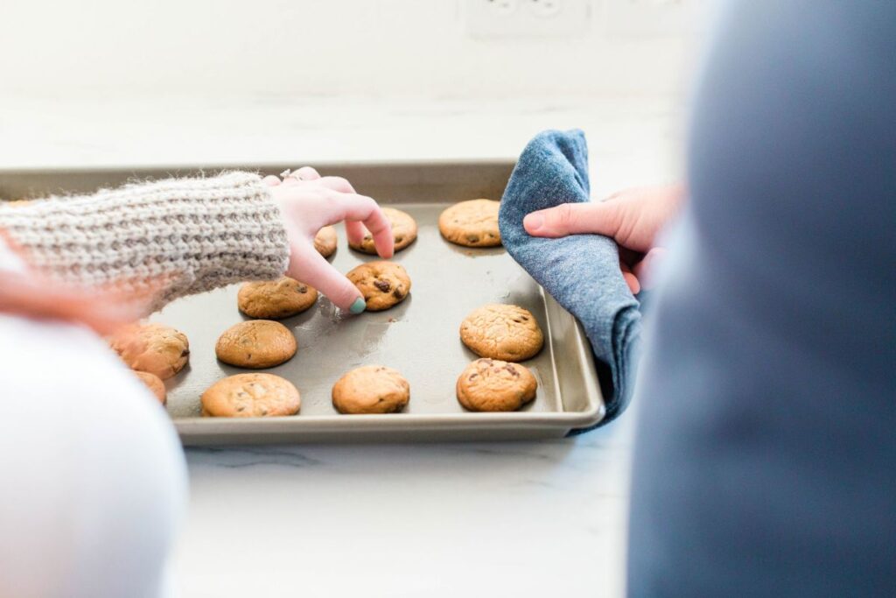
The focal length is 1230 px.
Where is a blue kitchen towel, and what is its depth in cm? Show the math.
Position in the image: (574, 259)
Edges: (528, 144), (628, 399)
Apparent size = sqrt((628 - 528)**2 + (399 - 144)**2) = 274 px
Physical size ~ 19.6 cm
Distance = focal length * physical size / apparent size = 1230 * 19.6 / 274 = 88.0 cm
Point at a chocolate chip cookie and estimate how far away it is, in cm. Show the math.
Position in the image: (251, 397)
Edges: (201, 399), (300, 397)
Apparent size = sqrt((300 - 201)**2 + (399 - 397)**2) = 99 px
Physical size ~ 6.7 cm
Distance = focal length * physical size / apparent size = 1230 * 6.7 / 99 = 83.2 cm
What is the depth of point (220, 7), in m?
1.190
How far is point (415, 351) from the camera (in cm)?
90.6
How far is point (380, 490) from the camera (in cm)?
78.4
